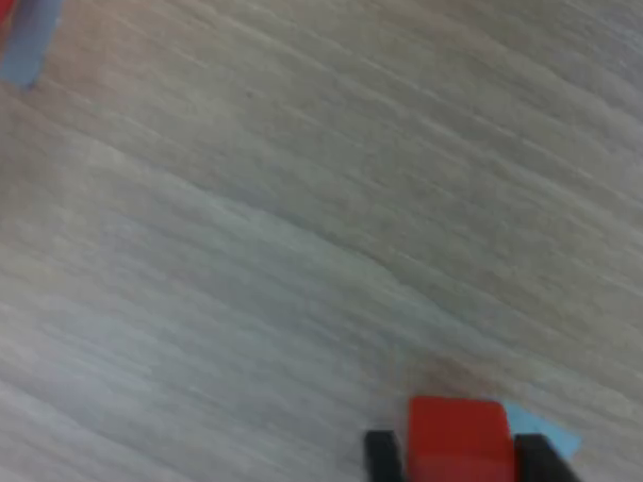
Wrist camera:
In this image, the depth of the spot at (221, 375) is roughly 7.1 in.
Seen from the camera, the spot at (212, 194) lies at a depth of 6.5 in.
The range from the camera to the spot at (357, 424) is 7.1 in.
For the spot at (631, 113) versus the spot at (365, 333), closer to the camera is the spot at (631, 113).
